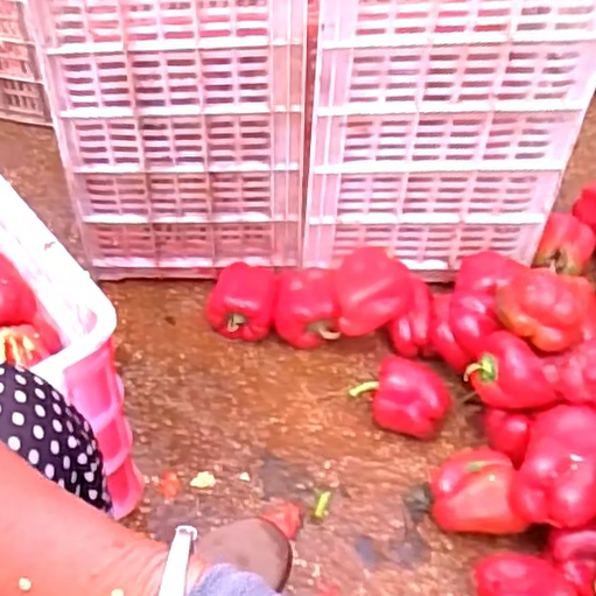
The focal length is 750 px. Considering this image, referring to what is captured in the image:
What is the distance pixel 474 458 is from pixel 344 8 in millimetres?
475

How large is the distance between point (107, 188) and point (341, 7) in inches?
14.47

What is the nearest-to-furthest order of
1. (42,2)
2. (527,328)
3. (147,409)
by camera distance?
(42,2) < (527,328) < (147,409)

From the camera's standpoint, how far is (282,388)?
3.140ft

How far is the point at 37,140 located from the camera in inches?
52.00

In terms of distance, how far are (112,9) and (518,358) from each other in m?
0.552

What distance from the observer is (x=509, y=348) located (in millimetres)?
823

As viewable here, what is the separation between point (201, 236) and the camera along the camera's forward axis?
39.11 inches

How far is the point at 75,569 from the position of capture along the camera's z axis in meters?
0.272

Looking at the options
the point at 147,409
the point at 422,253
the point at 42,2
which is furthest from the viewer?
the point at 422,253

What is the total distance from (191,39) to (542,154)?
0.426 metres

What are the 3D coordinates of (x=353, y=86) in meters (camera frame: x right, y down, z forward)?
(0.059, -0.230, 0.822)

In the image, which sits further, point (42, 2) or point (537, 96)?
point (537, 96)

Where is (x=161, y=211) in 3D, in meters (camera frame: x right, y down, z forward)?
(-0.178, -0.112, 0.957)

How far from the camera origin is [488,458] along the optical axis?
817mm

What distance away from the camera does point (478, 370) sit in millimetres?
835

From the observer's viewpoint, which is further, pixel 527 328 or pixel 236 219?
pixel 236 219

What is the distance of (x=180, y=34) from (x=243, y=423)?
45.7cm

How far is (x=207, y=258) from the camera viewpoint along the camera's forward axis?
1.027m

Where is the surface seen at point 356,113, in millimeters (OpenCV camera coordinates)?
(62, -206, 844)

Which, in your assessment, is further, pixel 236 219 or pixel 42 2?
pixel 236 219

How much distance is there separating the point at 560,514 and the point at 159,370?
47.3 cm

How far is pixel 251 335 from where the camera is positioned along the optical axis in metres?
0.992
